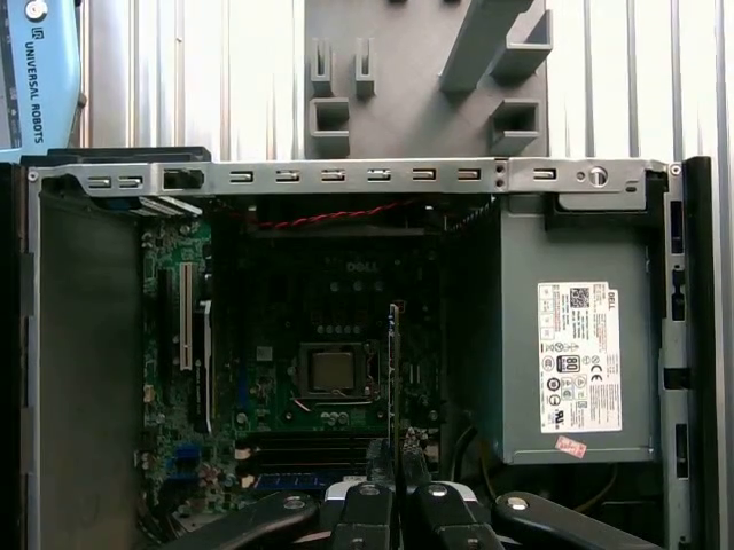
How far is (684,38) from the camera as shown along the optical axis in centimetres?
39.4

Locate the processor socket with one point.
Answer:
(334, 369)

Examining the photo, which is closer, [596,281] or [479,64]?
[596,281]

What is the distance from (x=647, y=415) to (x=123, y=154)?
31.6 cm

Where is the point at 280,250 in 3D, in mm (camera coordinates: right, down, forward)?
(-70, -26, 376)

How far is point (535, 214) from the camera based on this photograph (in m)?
0.23

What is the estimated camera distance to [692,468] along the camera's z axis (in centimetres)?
22.4

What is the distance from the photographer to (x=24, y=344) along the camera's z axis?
0.22m

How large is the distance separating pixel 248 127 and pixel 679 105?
375mm

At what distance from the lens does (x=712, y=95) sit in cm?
39.3

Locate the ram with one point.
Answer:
(396, 367)

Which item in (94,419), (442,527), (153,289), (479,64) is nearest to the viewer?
(442,527)

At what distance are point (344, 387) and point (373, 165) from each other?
0.682 ft

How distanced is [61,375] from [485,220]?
26.8cm

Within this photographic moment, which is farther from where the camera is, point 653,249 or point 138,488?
point 138,488

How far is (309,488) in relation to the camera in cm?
34.9

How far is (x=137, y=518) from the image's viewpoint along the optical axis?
0.36 m

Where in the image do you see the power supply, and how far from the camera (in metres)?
(528, 345), 0.235 metres

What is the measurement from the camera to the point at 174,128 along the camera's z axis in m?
0.39

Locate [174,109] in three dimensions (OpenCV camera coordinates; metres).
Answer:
(-0.164, -0.148, 0.388)
